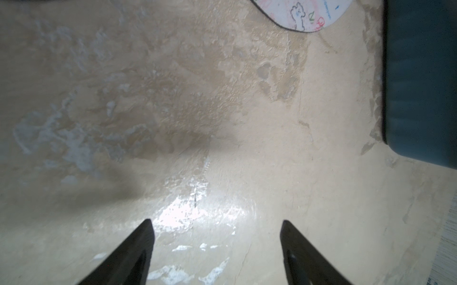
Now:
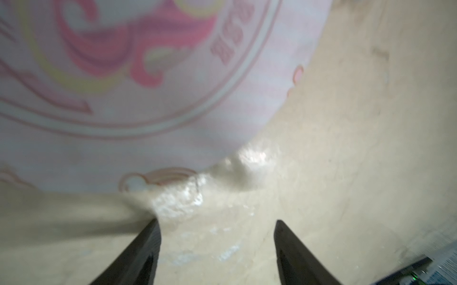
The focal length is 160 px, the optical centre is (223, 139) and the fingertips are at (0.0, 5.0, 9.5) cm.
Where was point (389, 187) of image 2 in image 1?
[336, 220]
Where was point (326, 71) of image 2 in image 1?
[275, 131]
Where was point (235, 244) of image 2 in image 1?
[219, 265]
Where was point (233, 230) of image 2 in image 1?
[218, 248]
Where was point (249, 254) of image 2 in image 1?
[230, 280]
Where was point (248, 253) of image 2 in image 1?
[230, 278]
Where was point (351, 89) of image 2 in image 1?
[291, 142]
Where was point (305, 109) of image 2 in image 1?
[265, 152]
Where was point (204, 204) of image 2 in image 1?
[197, 219]
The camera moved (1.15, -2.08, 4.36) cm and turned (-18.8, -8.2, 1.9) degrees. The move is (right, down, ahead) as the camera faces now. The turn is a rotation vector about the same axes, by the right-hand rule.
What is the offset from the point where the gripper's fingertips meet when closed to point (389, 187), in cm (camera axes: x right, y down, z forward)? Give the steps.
Match in image 1: (336, 220)
Lens distortion: small
Corrected for the turn = (336, 220) rotated by (18.8, 8.2, -1.9) degrees = (362, 163)
Disparity in x = 362 - 389 = -27 px
Pixels from centre = 362 - 223 = 139 px
Depth = (focal length * move right - pixels from centre * move ahead) / disparity = (160 * 1.15 - 139 * 4.36) / (-27) = (184 - 606.04) / (-27) = -422.04 / (-27) = 15.6 cm
Right of the camera ≈ 16.2 cm
Down from the camera ≈ 4.4 cm
Offset = (right, down, depth) - fingertips = (16.2, 4.4, 15.6) - (0.0, 5.0, 9.5) = (16.2, -0.6, 6.1) cm
Would closing now pinch that exact spot? no
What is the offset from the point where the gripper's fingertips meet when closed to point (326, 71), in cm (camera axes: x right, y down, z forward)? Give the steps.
Match in image 1: (275, 131)
Lens distortion: small
Corrected for the turn = (275, 131) rotated by (18.8, 8.2, -1.9) degrees = (306, 71)
Disparity in x = 306 - 326 = -20 px
Pixels from centre = 306 - 223 = 83 px
Depth = (focal length * move right - pixels from centre * move ahead) / disparity = (160 * 1.15 - 83 * 4.36) / (-20) = (184 - 361.88) / (-20) = -177.88 / (-20) = 8.9 cm
Right of the camera ≈ 5.8 cm
Down from the camera ≈ -3.5 cm
Offset = (right, down, depth) - fingertips = (5.8, -3.5, 8.9) - (0.0, 5.0, 9.5) = (5.8, -8.5, -0.6) cm
Would closing now pinch that exact spot? no
